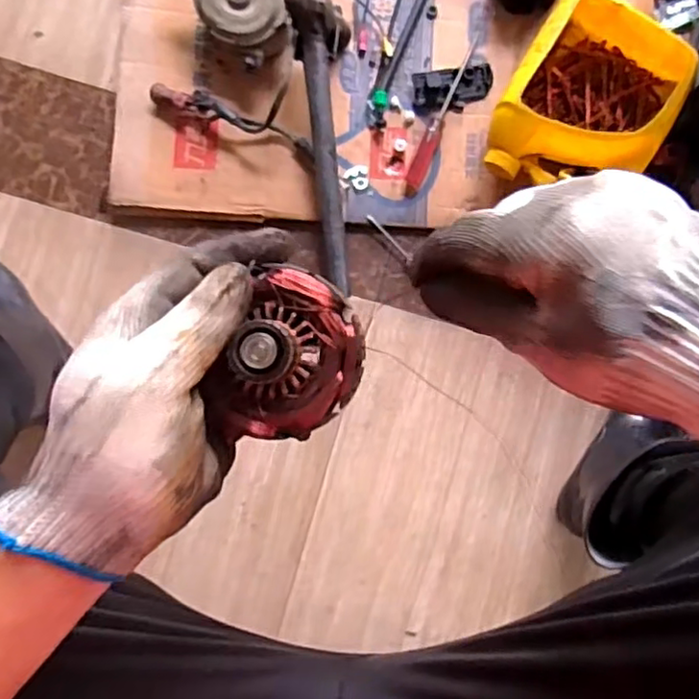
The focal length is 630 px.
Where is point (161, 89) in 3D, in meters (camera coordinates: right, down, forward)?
(-0.204, -0.295, 0.774)

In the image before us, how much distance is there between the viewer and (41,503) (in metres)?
0.26

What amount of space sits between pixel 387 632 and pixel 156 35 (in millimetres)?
763

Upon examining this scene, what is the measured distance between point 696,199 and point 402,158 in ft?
1.22

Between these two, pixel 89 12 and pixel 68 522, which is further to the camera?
pixel 89 12

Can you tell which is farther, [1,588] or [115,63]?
[115,63]

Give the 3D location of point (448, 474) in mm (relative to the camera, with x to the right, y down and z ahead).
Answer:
(125, 152, 757)

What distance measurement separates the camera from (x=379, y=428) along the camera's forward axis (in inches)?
30.33

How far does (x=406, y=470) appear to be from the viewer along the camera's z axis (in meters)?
0.76

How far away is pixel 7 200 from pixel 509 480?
68.0 centimetres

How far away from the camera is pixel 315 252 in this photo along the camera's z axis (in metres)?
0.78

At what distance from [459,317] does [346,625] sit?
0.61 meters

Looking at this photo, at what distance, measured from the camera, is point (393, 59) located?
0.78 m

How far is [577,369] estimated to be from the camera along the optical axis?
0.720 feet

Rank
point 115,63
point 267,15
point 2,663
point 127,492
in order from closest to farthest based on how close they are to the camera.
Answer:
point 127,492 → point 2,663 → point 267,15 → point 115,63

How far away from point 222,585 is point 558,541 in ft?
1.31

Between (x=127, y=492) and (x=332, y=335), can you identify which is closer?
(x=127, y=492)

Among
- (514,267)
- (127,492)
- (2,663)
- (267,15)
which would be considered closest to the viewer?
(514,267)

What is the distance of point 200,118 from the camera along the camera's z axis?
30.84 inches

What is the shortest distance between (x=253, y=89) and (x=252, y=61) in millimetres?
30

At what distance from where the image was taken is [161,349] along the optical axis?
265mm

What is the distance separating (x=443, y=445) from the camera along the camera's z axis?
757 mm

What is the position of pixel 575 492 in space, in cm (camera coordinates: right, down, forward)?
(25.6, 16.1, 67.6)
